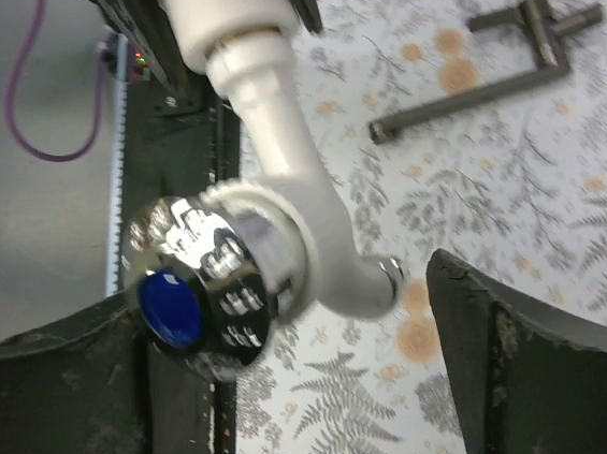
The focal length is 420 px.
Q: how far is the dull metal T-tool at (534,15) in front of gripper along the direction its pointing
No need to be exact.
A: 30 cm.
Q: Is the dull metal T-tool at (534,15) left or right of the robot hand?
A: Right.
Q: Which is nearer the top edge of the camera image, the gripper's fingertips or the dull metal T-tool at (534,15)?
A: The dull metal T-tool at (534,15).
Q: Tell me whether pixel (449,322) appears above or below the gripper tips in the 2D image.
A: Below.
